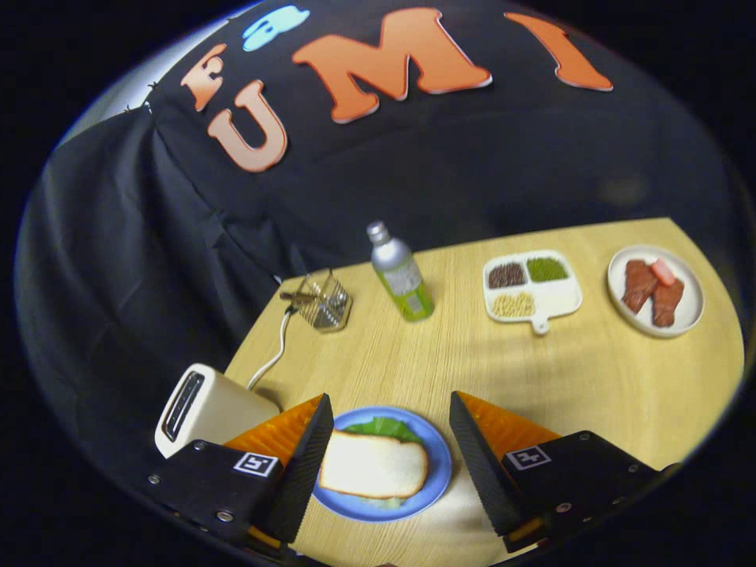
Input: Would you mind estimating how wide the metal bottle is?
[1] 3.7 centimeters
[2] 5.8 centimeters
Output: 2
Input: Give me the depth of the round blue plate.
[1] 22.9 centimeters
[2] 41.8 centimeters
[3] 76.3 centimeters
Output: 1
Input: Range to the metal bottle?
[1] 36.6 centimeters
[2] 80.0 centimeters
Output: 1
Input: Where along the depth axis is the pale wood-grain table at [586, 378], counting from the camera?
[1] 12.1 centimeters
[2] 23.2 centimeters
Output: 2
